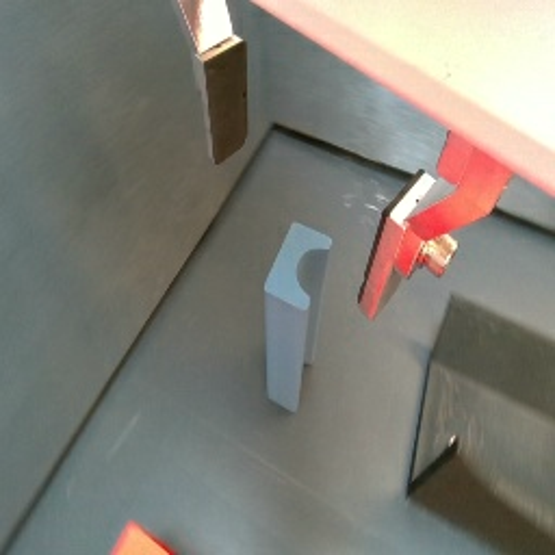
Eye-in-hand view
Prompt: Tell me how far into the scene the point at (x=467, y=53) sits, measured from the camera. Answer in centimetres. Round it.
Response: It's roughly 6 cm from the lens.

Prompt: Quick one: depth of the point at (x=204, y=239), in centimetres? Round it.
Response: Estimated at 32 cm.

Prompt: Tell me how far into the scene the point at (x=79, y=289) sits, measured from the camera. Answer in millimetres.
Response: About 236 mm from the camera.

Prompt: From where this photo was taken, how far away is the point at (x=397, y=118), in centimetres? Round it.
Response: Its depth is about 34 cm.

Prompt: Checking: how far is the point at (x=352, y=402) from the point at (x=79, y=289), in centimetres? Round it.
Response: They're about 20 cm apart.

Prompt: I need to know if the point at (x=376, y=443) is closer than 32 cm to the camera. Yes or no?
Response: yes

